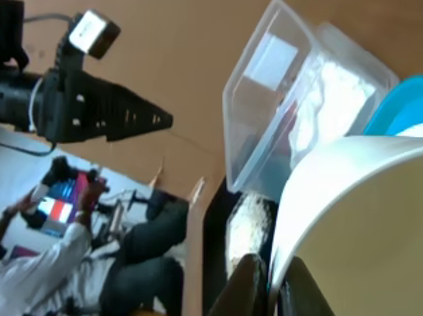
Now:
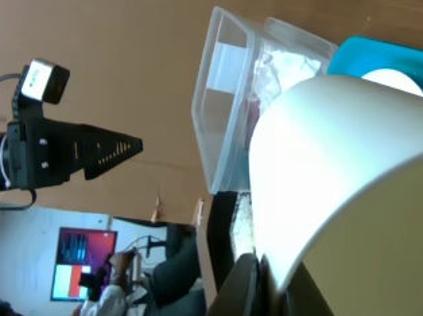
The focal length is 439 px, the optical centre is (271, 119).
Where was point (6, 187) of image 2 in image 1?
[29, 130]
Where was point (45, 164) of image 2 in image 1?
[76, 121]
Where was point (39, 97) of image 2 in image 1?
[85, 49]
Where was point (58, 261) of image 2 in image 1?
[43, 191]
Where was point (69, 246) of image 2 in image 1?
[58, 181]
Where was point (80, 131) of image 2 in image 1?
[116, 94]
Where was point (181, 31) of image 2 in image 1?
[230, 9]
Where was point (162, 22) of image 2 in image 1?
out of view
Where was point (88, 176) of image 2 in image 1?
[109, 138]
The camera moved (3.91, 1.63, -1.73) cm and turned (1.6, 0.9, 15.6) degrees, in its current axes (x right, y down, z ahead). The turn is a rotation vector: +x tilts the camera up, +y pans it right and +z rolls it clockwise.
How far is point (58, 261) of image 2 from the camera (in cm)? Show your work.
Same point in image 1: (43, 191)
Lens distortion: small
Without the rotation = (43, 191) rotated by (-1.6, -0.9, -15.6) degrees = (63, 265)
Shift in x = 63 − 58 = 5 px, too small to triangulate
Depth ≈ 243.4 cm
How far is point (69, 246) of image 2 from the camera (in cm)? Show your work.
Same point in image 1: (58, 181)
Lens distortion: small
Without the rotation = (58, 181) rotated by (-1.6, -0.9, -15.6) degrees = (75, 251)
Shift in x = 75 − 69 = 6 px, too small to triangulate
Depth ≈ 245.0 cm
